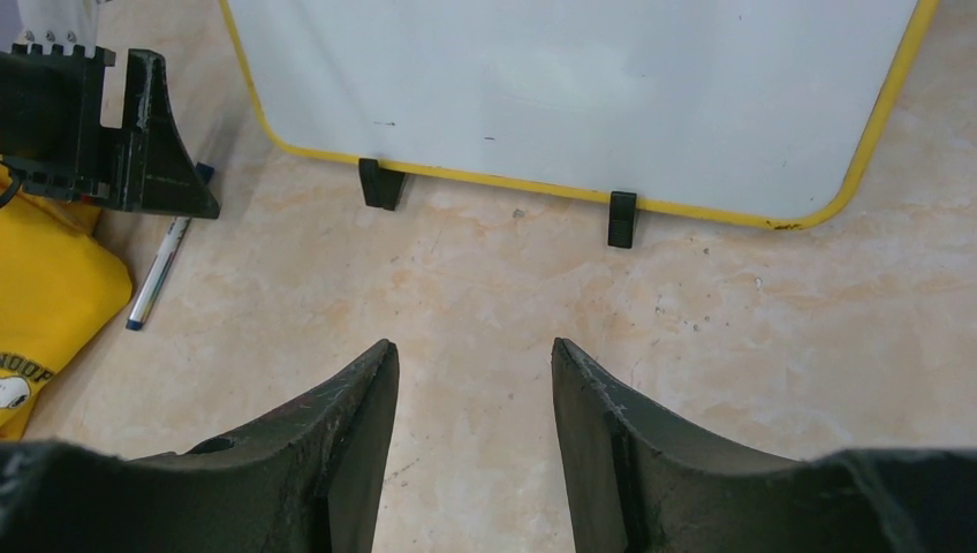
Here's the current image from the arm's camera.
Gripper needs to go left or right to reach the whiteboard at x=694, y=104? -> right
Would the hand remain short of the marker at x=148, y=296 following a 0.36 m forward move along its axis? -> no
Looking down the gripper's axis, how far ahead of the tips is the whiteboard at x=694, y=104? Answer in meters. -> 0.121
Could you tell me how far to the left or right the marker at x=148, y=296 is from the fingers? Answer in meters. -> left by 0.254
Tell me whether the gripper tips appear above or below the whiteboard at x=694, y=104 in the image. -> below
